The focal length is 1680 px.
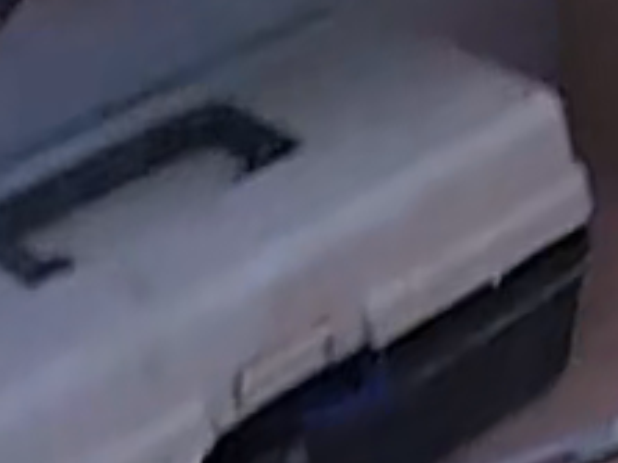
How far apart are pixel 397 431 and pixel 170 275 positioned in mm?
141

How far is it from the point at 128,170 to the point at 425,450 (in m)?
0.18

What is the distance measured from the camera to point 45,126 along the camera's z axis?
29.27 inches

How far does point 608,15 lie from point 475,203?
230 mm

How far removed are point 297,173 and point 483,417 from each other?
15.5 centimetres

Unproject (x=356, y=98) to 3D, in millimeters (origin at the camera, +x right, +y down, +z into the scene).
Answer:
(22, -60, 766)

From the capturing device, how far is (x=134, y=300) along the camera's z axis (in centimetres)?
65.0

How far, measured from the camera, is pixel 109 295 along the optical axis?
0.66 meters

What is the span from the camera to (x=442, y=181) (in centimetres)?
69.6

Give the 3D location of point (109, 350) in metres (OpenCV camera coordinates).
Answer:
(-0.075, 0.045, 0.635)

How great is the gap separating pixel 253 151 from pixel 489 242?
0.11 meters

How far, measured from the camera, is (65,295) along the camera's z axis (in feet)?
2.17

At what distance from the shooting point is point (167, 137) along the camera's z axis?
2.511 ft

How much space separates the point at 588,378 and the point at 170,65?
25.3 centimetres

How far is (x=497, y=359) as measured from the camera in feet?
2.53

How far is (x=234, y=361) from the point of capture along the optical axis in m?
0.67

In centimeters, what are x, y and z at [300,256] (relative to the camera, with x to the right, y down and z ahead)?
(-0.3, 1.0, 67.1)

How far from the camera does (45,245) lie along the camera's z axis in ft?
2.29
